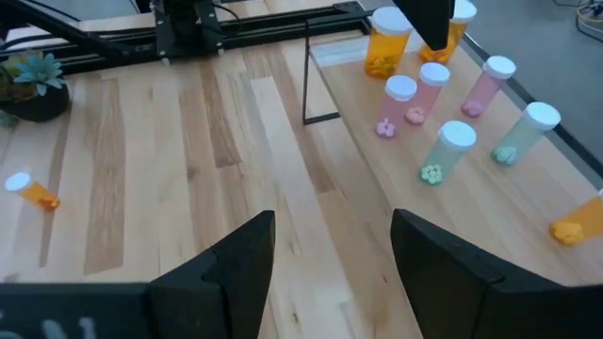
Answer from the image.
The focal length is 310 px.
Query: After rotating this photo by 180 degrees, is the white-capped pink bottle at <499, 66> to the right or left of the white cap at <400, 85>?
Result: left
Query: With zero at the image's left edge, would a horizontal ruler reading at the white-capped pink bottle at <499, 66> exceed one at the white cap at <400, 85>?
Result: yes
